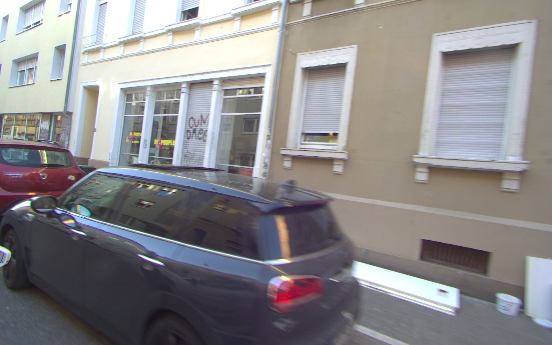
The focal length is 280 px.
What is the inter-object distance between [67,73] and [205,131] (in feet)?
26.8

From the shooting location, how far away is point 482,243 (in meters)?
4.12

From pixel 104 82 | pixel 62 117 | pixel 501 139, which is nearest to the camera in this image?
pixel 501 139

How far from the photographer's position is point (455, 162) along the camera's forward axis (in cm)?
435

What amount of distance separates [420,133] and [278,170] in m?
2.80

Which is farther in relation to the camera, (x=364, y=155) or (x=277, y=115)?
(x=277, y=115)

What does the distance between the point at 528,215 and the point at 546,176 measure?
21.8 inches

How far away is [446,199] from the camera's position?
4.46 metres

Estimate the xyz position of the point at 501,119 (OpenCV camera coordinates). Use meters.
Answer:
(3.41, -0.89, 4.31)

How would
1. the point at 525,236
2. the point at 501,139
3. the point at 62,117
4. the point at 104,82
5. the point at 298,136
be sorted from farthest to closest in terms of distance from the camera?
the point at 62,117 > the point at 104,82 > the point at 298,136 > the point at 501,139 > the point at 525,236

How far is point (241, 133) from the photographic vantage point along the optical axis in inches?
514

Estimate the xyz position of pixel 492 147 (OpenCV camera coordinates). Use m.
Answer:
(3.29, -0.47, 4.34)

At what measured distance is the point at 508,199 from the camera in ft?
13.3

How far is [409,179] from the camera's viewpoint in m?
4.75

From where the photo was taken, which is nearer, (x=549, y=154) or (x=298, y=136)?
(x=549, y=154)

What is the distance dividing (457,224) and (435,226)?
0.30 m

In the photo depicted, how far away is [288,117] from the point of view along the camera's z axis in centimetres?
611

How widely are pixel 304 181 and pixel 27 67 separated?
55.2 ft

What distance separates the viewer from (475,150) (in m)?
4.45

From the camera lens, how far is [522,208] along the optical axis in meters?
3.96

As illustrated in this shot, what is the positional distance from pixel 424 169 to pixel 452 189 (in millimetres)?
498

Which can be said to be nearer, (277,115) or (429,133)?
(429,133)

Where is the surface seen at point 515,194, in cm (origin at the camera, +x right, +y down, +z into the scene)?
(338, 19, 402)
